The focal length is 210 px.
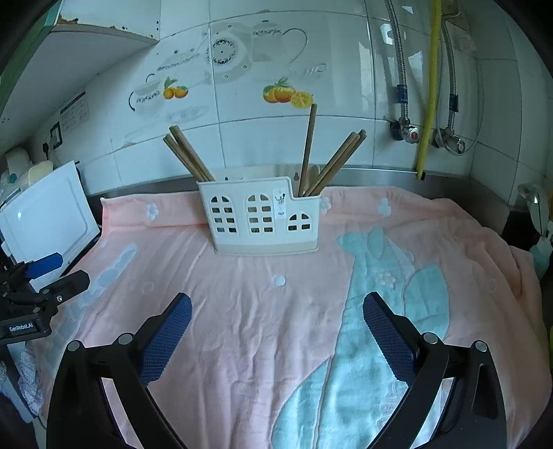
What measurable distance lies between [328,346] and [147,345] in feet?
0.712

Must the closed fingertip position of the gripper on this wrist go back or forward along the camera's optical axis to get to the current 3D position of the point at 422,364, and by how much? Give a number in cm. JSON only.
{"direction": "back", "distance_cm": 7.9}

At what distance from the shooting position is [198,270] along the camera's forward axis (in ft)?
1.156

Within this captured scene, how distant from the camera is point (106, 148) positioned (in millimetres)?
419

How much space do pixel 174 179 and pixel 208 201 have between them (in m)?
0.197

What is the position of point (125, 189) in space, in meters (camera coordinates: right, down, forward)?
(-0.416, -0.125, 0.473)

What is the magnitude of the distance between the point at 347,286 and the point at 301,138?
30.2 centimetres

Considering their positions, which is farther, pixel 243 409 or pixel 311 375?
pixel 311 375

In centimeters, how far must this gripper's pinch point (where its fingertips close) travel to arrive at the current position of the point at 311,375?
14.2

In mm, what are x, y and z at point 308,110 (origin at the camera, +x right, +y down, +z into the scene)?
(66, -251, 372)

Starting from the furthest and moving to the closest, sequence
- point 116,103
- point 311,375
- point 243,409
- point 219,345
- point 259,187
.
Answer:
1. point 116,103
2. point 259,187
3. point 219,345
4. point 311,375
5. point 243,409

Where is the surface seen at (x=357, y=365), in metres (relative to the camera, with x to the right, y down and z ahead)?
(0.093, 0.149, 0.197)

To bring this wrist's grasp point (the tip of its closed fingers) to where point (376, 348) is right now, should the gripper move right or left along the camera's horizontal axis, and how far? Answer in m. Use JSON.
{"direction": "right", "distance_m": 0.119}

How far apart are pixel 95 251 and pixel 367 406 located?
2.144ft

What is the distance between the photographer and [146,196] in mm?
460

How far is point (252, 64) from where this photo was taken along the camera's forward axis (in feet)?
1.054

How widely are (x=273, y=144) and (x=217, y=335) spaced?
0.372 meters

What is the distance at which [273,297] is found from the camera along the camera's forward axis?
296 mm

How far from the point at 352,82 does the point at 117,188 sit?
66.1 centimetres

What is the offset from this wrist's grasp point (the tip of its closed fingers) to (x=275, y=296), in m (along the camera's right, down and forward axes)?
(-0.002, 0.052, 0.170)

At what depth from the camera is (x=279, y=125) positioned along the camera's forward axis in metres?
0.395

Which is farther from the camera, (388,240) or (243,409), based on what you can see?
(388,240)

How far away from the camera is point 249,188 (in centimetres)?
30.8

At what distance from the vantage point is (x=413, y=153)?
39.3 centimetres

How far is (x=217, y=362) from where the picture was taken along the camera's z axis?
0.213 m

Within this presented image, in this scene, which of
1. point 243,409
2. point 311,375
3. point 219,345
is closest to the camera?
point 243,409
